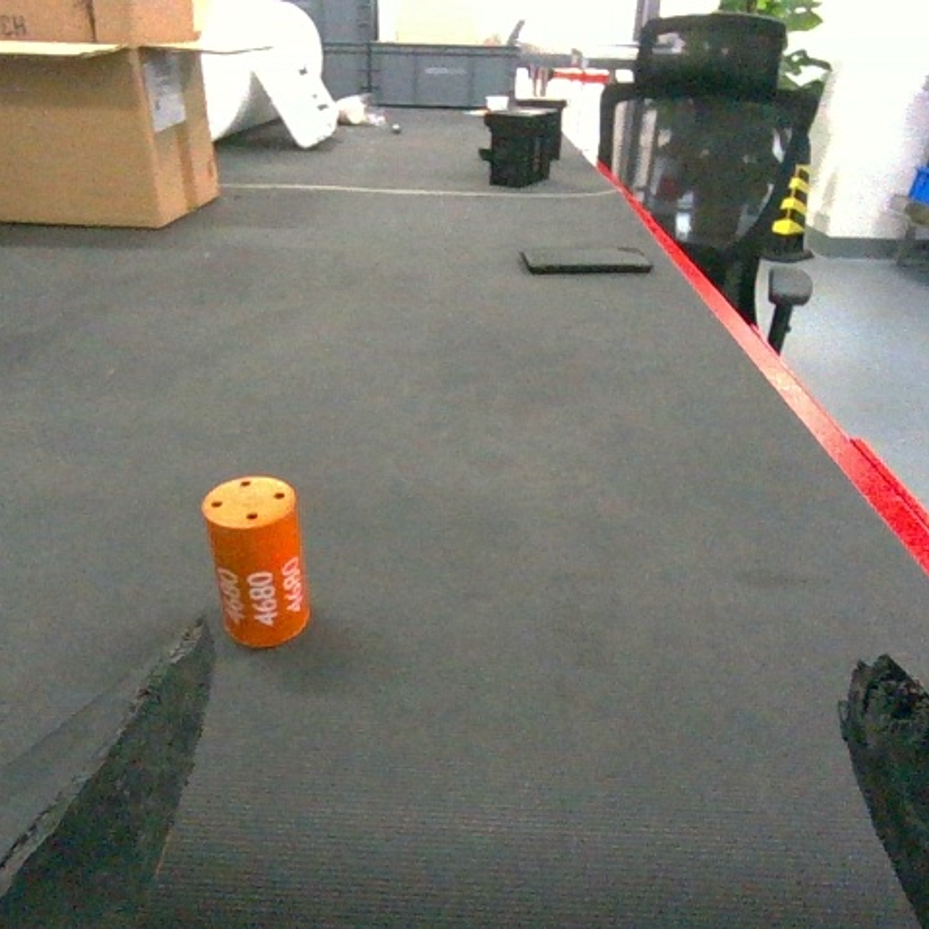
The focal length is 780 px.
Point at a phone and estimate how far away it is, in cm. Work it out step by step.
Position in the image: (542, 260)
Edge pixels: (523, 261), (649, 261)
Span in pixels = 649 - 523 = 126 px
Actual span ~ 17.2 cm
Depth = focal length * actual span / span in pixels = 780 * 17.2 / 126 = 106.5 cm
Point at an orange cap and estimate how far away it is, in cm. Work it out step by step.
Position in the image: (250, 511)
Edge pixels: (245, 479), (272, 645)
Span in pixels = sqrt((272 - 245)**2 + (645 - 479)**2) = 168 px
Actual span ~ 8.9 cm
Depth = focal length * actual span / span in pixels = 780 * 8.9 / 168 = 41.3 cm
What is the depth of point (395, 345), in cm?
80.1
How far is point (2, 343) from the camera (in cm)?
78.1
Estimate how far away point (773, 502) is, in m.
0.551
